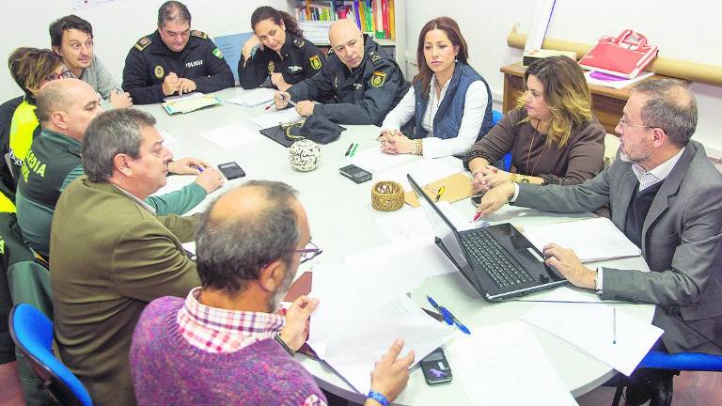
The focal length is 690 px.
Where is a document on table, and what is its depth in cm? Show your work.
Pixel: (597, 332)
Endpoints: (524, 315), (650, 347)
Apparent size = sqrt((650 - 524)^2 + (347 - 315)^2) = 130 px
Actual size: about 28.4 cm
Distance from the camera = focal length * actual size / apparent size = 690 * 28.4 / 130 = 150.7 cm
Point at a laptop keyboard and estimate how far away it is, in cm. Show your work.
Pixel: (494, 259)
Endpoints: (464, 234), (522, 284)
Apparent size = sqrt((522 - 464)^2 + (284 - 234)^2) = 77 px
Actual size: about 19.0 cm
Distance from the camera = focal length * actual size / apparent size = 690 * 19.0 / 77 = 170.3 cm
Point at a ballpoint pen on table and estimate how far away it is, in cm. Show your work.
Pixel: (448, 316)
Endpoints: (426, 296), (469, 334)
Apparent size = sqrt((469 - 426)^2 + (334 - 296)^2) = 57 px
Actual size: about 12.9 cm
Distance from the camera = focal length * actual size / apparent size = 690 * 12.9 / 57 = 156.2 cm
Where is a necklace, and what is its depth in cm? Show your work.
Pixel: (529, 151)
Endpoints: (531, 175), (538, 120)
Apparent size = sqrt((538 - 531)^2 + (175 - 120)^2) = 55 px
Actual size: about 18.8 cm
Distance from the camera = focal length * actual size / apparent size = 690 * 18.8 / 55 = 235.9 cm
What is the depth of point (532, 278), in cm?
164.2
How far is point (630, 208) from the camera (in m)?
1.864
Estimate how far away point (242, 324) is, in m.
1.233
